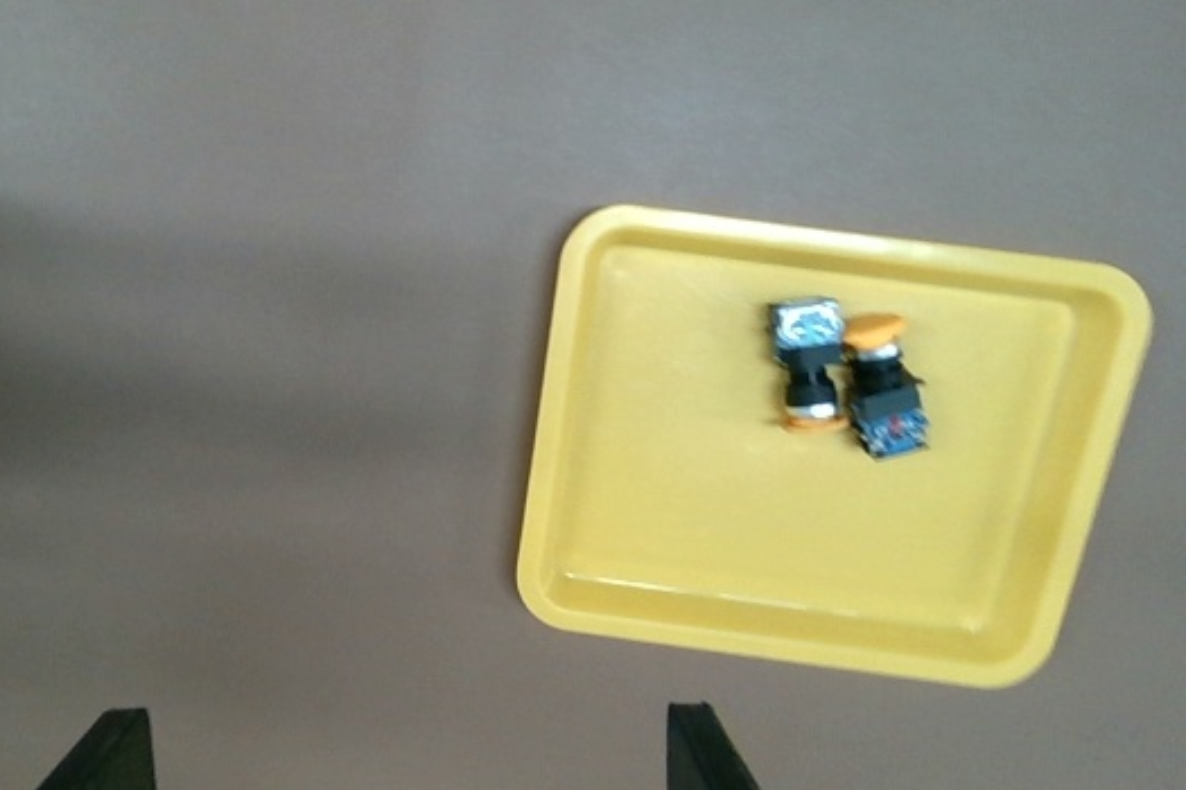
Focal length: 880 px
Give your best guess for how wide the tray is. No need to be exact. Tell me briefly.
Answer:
The tray measures 333mm across.
